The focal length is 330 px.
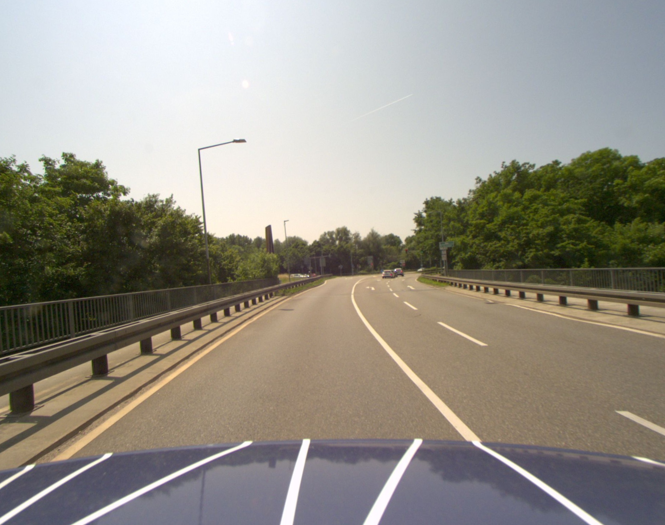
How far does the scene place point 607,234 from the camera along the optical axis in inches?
1242

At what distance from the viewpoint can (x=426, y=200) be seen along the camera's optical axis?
195 feet

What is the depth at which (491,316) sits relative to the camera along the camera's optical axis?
10.3 metres

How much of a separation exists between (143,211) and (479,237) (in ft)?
103

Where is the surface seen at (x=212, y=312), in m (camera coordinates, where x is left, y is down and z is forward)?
(3.44, 1.42, 9.02)

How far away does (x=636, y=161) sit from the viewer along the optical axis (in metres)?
47.6

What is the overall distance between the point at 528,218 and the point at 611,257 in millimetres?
8945

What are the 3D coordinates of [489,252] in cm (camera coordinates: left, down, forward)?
(-1419, -81, 3153)

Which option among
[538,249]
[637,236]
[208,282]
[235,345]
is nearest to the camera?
[235,345]

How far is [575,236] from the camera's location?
31830 millimetres

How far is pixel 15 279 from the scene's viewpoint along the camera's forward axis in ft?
43.7

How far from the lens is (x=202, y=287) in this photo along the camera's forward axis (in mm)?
17812

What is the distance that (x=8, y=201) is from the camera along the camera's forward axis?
12996 mm

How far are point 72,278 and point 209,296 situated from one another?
5937mm

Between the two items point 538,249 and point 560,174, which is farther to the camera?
point 560,174

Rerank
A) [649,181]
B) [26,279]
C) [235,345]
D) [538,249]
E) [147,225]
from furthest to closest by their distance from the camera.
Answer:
[649,181], [538,249], [147,225], [26,279], [235,345]

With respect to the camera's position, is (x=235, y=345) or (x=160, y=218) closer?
(x=235, y=345)

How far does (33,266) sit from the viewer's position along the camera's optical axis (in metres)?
12.3

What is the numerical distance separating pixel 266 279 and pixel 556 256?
88.8ft

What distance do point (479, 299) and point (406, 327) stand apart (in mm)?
8428

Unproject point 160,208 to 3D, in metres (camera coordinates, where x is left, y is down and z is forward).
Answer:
(10.75, -3.29, 19.77)

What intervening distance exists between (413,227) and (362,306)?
50152 millimetres
